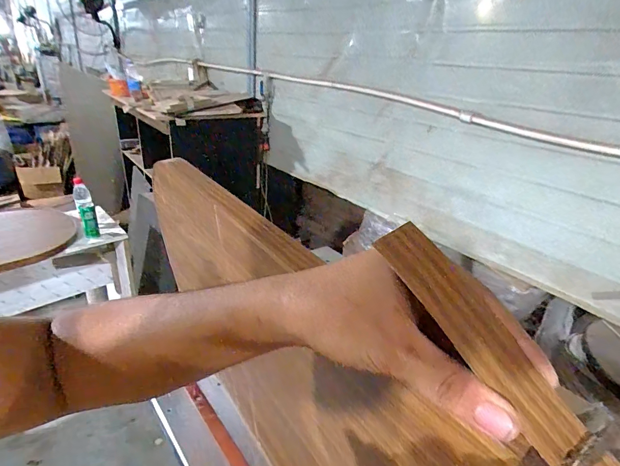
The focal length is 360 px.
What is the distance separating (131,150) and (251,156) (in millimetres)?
940

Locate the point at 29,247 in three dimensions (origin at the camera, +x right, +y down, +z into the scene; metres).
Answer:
(-1.306, 0.067, 1.682)

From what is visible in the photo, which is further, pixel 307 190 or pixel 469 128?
pixel 307 190

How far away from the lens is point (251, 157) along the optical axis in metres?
2.282

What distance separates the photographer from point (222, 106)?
6.326ft

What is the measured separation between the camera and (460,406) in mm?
180

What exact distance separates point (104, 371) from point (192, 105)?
171.0cm

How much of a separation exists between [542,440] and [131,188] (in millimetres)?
2897

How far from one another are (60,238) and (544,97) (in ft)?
6.754

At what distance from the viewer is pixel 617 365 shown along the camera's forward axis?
1.485 meters

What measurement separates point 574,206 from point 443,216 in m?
0.408

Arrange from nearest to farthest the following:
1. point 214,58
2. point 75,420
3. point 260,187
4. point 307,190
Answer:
point 75,420 < point 307,190 < point 260,187 < point 214,58

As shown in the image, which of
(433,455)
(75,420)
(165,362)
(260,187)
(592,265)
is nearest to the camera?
(433,455)

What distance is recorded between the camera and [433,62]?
1.387 m

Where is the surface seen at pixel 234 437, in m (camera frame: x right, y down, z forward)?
(-0.160, 0.434, 0.771)

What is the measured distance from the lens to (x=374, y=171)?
1.647m

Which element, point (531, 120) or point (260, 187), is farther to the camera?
point (260, 187)

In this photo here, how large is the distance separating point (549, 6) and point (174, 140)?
175.3cm

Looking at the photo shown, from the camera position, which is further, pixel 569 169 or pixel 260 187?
pixel 260 187

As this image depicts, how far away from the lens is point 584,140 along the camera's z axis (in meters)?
1.069

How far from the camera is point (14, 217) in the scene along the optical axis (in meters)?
1.685

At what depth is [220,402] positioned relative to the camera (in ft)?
2.674

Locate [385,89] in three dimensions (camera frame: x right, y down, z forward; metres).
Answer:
(0.331, -0.625, 1.582)
